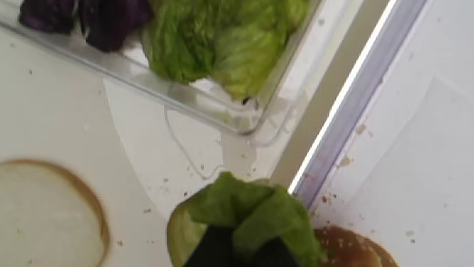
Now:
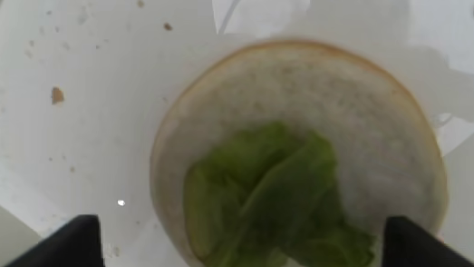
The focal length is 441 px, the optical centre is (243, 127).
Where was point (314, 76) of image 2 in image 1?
[14, 177]
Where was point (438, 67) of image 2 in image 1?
[77, 157]
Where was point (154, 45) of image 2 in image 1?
out of view
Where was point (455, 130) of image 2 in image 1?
[99, 184]
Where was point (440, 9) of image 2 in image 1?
[66, 133]
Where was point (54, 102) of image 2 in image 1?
out of view
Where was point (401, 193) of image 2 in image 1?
[76, 221]
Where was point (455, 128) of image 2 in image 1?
[98, 183]
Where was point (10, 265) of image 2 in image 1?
on the gripper
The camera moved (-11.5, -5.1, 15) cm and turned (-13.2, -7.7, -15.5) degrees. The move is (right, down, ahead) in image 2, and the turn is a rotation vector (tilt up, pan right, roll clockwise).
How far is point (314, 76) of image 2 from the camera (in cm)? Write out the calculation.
Match in image 1: (14, 177)
Lens distortion: small
With the camera's turn undone = (14, 177) rotated by (13.2, 7.7, 15.5) degrees = (90, 23)
Parallax in x = 90 - 314 = -224 px
Pixels from centre = 90 - 243 = -153 px
Depth = (focal length * move right - pixels from centre * move ahead) / parallax = (441 * (-11.5) - (-153) * 15) / (-224) = (-5071.5 - (-2295)) / (-224) = -2776.5 / (-224) = 12.4 cm
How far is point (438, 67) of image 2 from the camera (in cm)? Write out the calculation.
Match in image 1: (77, 157)
Lens distortion: small
With the camera's turn undone = (77, 157) rotated by (13.2, 7.7, 15.5) degrees = (150, 20)
Parallax in x = 150 - 438 = -288 px
Pixels from centre = 150 - 243 = -93 px
Depth = (focal length * move right - pixels from centre * move ahead) / parallax = (441 * (-11.5) - (-93) * 15) / (-288) = (-5071.5 - (-1395)) / (-288) = -3676.5 / (-288) = 12.8 cm
